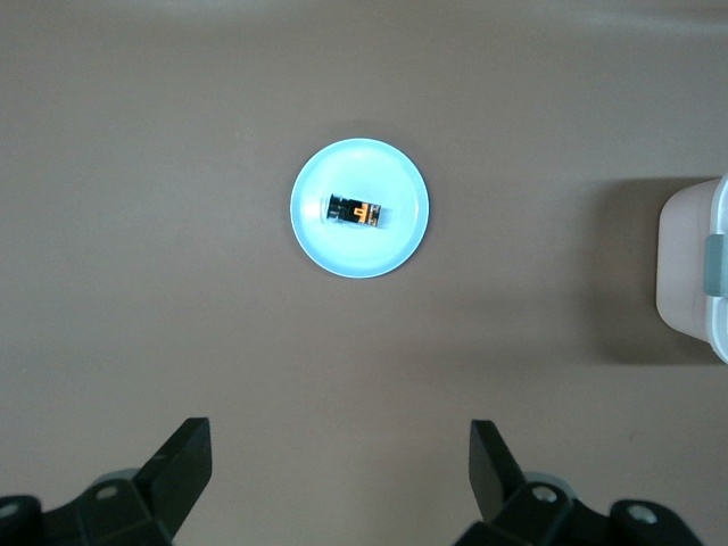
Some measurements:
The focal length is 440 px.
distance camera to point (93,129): 61 cm
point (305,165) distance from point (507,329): 36 cm
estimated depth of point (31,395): 64 cm
